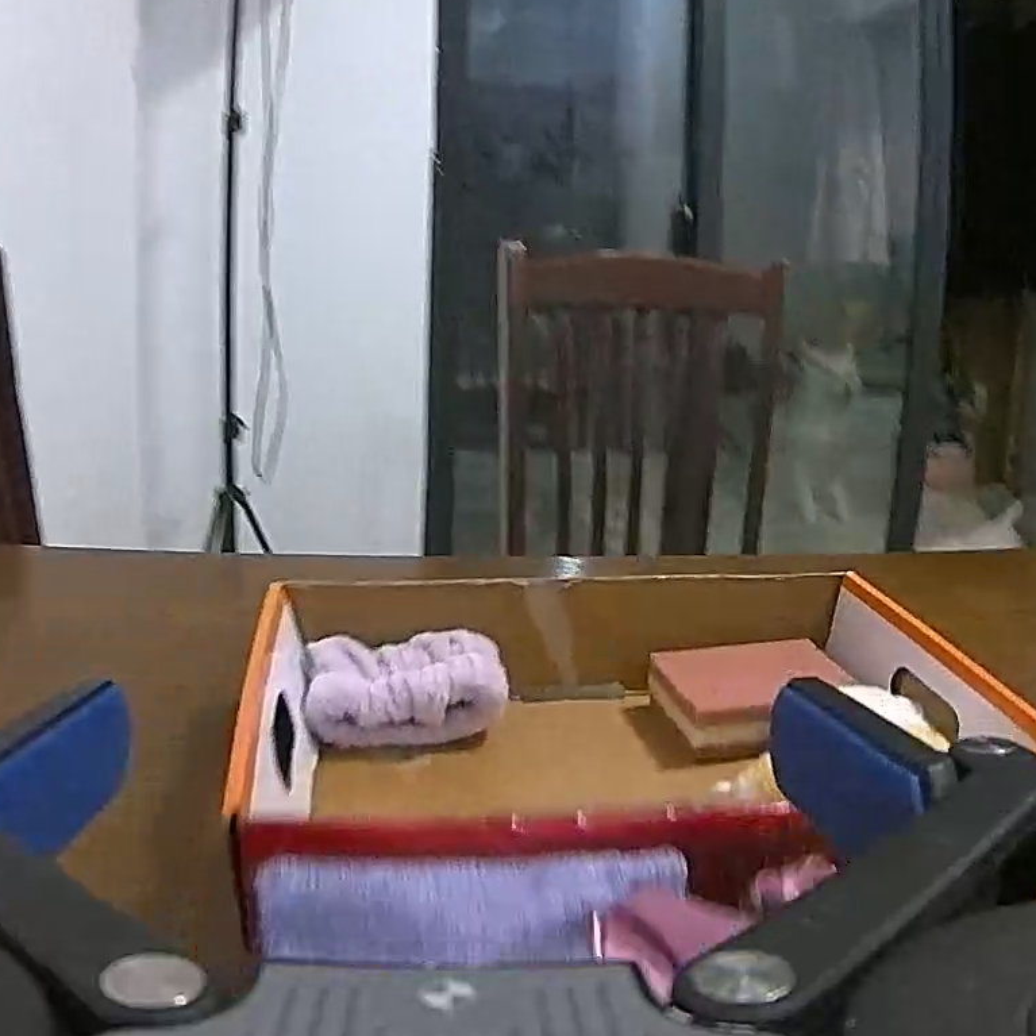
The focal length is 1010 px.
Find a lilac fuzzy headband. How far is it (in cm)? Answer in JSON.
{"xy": [404, 685], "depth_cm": 48.4}
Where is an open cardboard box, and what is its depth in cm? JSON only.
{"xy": [260, 728], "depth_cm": 38.6}
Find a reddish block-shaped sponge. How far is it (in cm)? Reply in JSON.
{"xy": [734, 681], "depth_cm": 50.0}
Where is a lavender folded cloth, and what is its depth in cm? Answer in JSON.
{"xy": [458, 902], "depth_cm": 29.6}
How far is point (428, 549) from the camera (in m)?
2.194
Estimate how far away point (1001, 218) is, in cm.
285.2
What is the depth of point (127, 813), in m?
0.422
